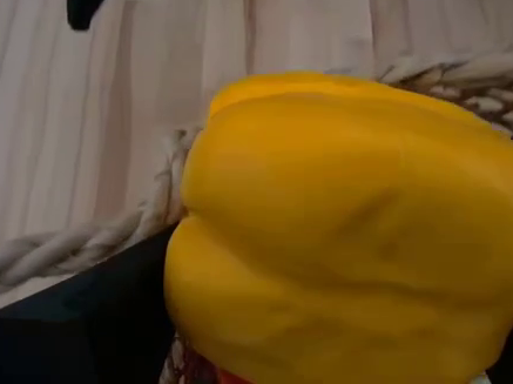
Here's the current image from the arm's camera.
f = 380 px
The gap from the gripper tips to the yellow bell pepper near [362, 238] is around 4.7 centimetres.
